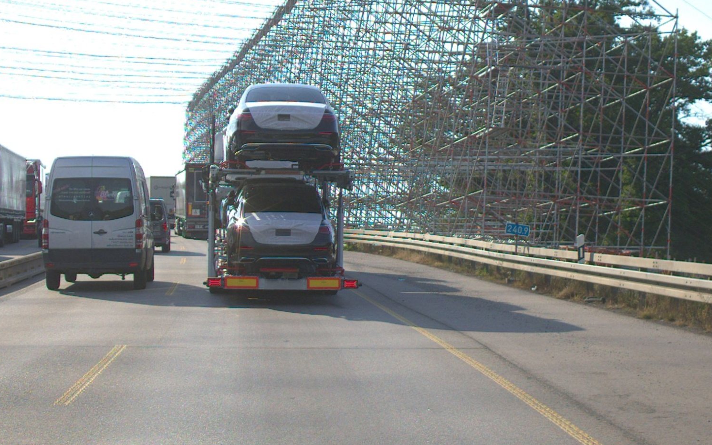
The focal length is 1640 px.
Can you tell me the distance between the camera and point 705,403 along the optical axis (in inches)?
523

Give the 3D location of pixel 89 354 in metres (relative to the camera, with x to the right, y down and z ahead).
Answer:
(-2.81, 1.38, 17.12)

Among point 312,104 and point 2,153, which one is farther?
point 2,153

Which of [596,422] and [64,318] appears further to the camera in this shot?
[64,318]

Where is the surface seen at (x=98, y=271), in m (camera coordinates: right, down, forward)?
(-4.85, 0.92, 30.66)

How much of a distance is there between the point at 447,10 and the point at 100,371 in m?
51.3

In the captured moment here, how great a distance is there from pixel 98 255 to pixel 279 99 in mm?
5407

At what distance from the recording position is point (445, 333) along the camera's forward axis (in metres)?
21.0

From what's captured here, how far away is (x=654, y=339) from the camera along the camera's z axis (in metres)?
20.2

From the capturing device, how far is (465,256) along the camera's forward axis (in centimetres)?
4921

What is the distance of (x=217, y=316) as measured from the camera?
23774mm

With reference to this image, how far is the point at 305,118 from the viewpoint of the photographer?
2680cm

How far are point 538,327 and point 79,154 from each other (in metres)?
11.8

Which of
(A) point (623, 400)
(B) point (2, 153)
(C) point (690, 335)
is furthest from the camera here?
(B) point (2, 153)

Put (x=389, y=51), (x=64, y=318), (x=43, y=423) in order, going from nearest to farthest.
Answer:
(x=43, y=423) → (x=64, y=318) → (x=389, y=51)

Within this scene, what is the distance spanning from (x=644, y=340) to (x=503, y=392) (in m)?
6.55

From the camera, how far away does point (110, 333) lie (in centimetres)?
2018

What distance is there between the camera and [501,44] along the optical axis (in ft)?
181

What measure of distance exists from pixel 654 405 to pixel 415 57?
58.3m

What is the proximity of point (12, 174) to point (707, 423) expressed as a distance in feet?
172

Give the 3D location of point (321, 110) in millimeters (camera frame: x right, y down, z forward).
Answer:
(-567, -1835, 26822)

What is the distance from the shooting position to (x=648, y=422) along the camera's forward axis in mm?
11961

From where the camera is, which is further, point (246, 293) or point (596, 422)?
point (246, 293)
